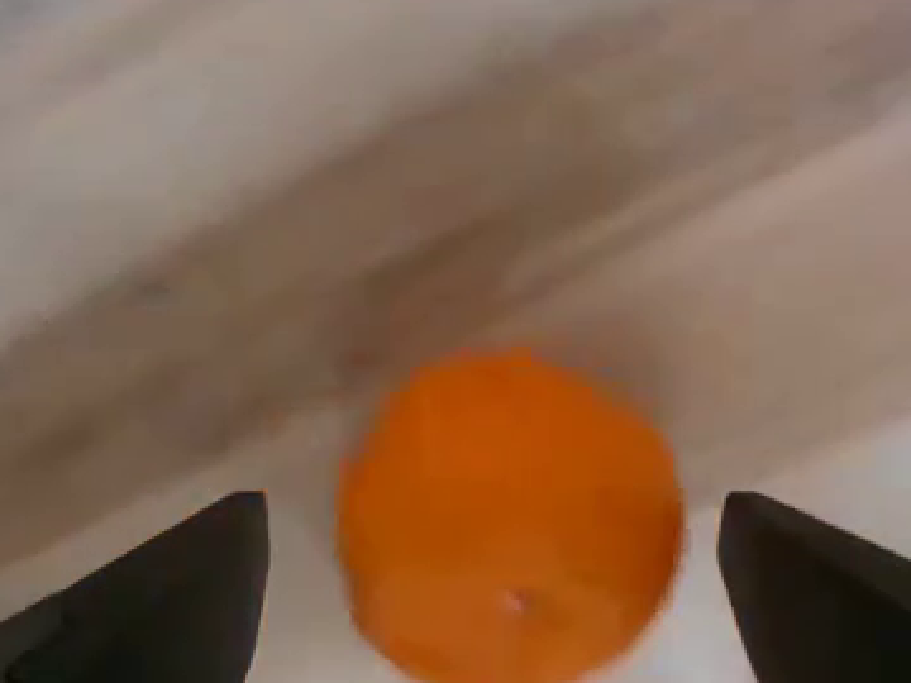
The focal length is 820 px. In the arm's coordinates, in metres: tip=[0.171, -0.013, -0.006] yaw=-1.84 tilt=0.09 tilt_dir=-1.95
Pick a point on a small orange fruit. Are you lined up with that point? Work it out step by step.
Small orange fruit: pixel (504, 524)
Going straight down, the gripper lands at: (511, 528)
Error right in the picture ≈ -0.004 m
Error up in the picture ≈ 0.011 m
Picture right, in the arm's axes = (cos(yaw), sin(yaw)) = (cos(-1.84), sin(-1.84)) = (-0.266, -0.964)
Picture up, in the arm's axes = (-sin(yaw), cos(yaw)) = (0.964, -0.266)
Move = error right × picture right + error up × picture up = -0.004 × (-0.266, -0.964) + 0.011 × (0.964, -0.266) = (0.012, 0.001) m
New position = tip + move = (0.171, -0.013) + (0.012, 0.001) = (0.183, -0.012) m
Length of the move = √(0.012² + 0.001²) = 0.012 m
Lined up (within 0.02 m)? 0.012 < 0.02, so yes
